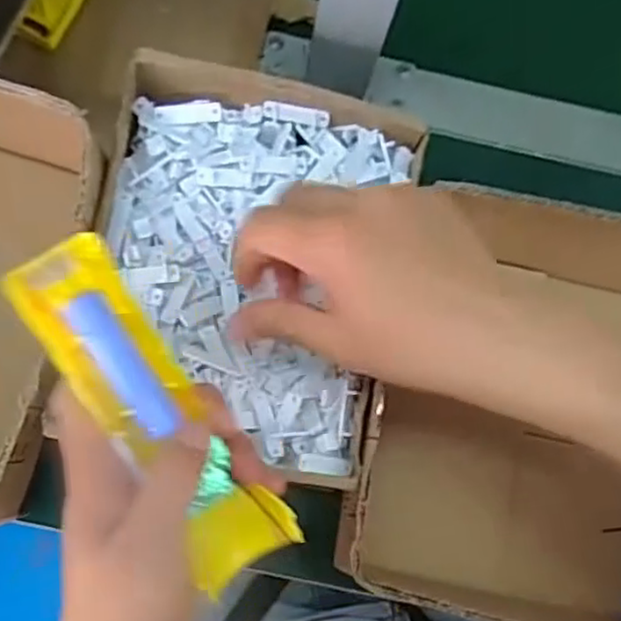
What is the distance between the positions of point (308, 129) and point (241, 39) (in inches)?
4.22

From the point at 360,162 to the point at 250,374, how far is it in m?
0.13

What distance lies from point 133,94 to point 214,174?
0.192 feet

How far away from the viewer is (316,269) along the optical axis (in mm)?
289

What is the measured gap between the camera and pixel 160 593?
0.24 metres

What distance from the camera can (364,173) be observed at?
0.39 m

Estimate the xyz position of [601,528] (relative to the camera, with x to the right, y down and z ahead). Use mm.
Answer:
(179, 138, 414)

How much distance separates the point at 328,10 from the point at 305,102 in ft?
0.16

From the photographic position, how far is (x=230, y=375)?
369mm

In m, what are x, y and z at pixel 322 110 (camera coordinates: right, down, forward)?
(0.004, -0.106, 0.394)

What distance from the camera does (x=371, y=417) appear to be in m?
0.35

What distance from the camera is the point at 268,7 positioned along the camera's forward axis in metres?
0.47

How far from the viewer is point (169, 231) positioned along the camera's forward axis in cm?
39.0

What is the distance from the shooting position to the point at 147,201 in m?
0.39

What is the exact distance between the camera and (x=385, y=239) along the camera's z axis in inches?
11.05

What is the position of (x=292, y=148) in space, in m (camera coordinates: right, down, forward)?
(-0.013, -0.088, 0.402)
